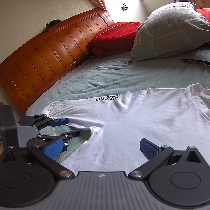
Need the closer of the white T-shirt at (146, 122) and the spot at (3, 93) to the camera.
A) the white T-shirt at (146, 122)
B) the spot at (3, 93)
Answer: A
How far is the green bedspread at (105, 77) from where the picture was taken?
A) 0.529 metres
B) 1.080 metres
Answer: A
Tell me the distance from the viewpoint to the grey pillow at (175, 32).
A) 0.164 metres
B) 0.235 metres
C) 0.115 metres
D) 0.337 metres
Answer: D
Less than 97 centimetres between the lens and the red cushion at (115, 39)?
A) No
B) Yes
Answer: B
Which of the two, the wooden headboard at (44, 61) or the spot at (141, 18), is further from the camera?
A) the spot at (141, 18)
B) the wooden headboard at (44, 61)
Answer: A
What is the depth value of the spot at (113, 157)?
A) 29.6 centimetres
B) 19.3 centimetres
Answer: B
